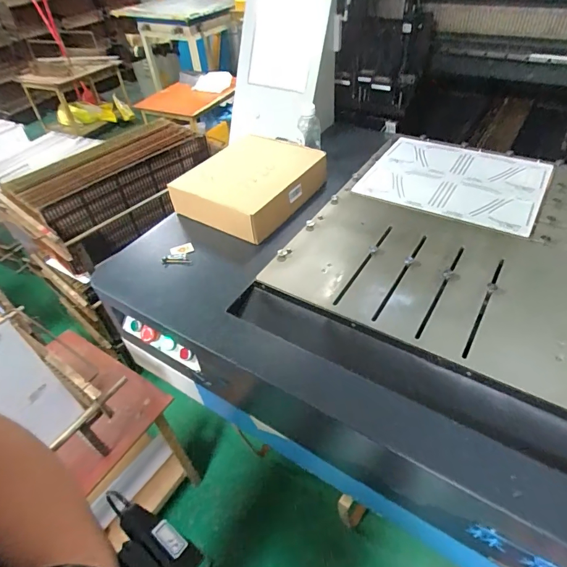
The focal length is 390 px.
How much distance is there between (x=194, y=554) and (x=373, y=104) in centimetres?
135.1

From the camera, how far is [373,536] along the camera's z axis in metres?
1.194

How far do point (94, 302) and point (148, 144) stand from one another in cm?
58.8

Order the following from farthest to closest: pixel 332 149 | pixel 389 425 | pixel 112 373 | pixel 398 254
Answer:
pixel 332 149
pixel 112 373
pixel 398 254
pixel 389 425

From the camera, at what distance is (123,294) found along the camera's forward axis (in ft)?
2.786

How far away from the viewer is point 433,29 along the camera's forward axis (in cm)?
119.0

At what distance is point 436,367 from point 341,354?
158mm

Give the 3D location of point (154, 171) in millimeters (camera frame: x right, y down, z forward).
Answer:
(-441, -384, 1351)

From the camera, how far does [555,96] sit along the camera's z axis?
143.9cm

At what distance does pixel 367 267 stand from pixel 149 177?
903mm

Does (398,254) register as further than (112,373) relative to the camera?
No

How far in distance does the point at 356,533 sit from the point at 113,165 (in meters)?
1.409

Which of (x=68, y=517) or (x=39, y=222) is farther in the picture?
(x=39, y=222)

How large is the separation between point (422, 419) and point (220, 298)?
0.441 m

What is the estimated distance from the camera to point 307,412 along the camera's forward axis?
640 millimetres

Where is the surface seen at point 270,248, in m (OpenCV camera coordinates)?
(-0.030, -0.078, 0.884)

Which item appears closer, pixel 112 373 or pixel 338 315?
pixel 338 315

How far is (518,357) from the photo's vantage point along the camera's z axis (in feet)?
2.060

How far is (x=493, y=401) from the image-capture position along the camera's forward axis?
1.980ft

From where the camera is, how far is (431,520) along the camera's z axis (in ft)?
2.043

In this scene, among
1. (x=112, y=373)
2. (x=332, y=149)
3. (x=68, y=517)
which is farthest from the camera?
(x=332, y=149)

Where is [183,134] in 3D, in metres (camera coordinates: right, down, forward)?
(-0.365, -0.542, 1.434)

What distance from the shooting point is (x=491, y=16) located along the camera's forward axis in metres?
1.139
